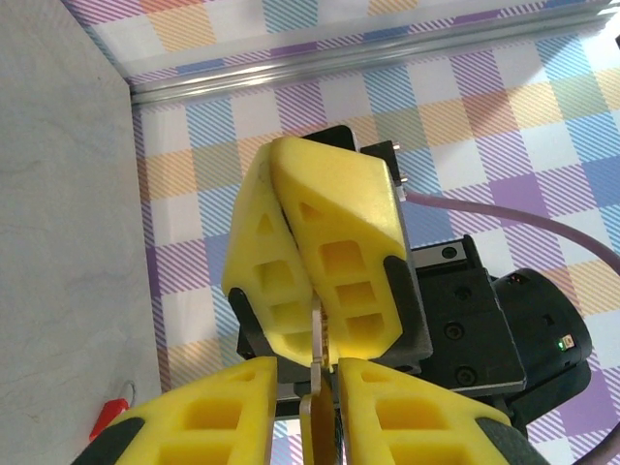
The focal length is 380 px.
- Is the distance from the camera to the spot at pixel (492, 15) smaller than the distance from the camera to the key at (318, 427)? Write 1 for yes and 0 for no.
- 0
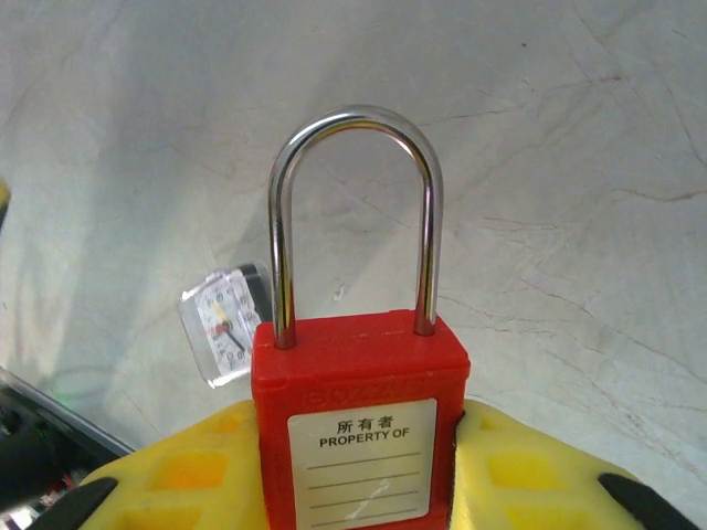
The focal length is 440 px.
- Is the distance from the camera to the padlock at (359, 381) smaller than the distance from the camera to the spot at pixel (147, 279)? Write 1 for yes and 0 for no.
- 1
